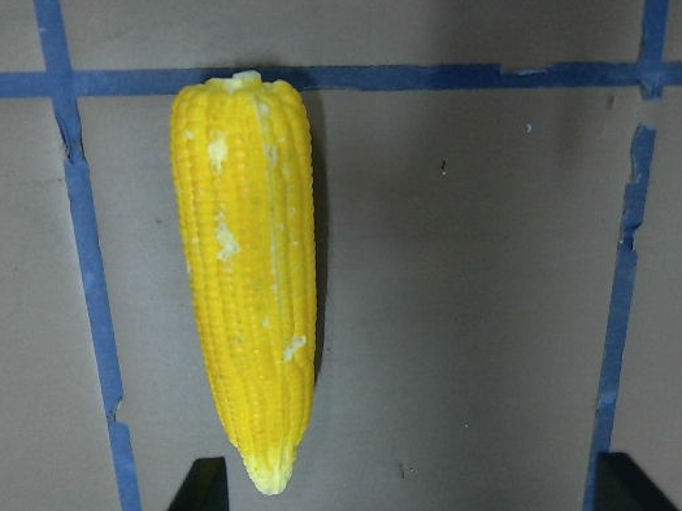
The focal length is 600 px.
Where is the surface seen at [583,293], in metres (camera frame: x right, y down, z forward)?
(0.113, 0.018, 0.276)

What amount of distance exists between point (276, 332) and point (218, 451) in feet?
0.344

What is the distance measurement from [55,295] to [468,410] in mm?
201

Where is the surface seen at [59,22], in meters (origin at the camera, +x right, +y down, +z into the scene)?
(-0.108, -0.090, 0.233)

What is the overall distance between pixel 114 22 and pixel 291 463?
199 mm

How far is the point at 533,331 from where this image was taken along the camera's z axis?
282 mm

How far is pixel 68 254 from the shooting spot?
10.48 inches

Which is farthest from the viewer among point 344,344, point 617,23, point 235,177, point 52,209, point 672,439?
point 672,439

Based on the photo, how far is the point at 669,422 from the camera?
0.990 feet

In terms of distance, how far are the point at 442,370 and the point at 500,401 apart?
1.39 inches

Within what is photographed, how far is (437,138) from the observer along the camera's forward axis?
25.0 cm

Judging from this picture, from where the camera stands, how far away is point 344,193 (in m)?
0.259

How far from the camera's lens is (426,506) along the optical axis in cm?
31.8

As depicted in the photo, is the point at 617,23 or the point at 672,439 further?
the point at 672,439

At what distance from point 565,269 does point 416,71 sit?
4.43 inches

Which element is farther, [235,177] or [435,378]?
[435,378]

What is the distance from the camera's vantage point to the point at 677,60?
0.240 m

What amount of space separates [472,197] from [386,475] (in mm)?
152

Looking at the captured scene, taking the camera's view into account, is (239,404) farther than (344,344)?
No

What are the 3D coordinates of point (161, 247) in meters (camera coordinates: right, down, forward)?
(-0.078, -0.004, 0.266)

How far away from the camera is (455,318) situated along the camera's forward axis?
28.0 centimetres

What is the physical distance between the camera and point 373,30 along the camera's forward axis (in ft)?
0.772

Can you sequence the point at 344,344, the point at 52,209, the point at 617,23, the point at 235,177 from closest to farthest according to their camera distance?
the point at 235,177 < the point at 617,23 < the point at 52,209 < the point at 344,344
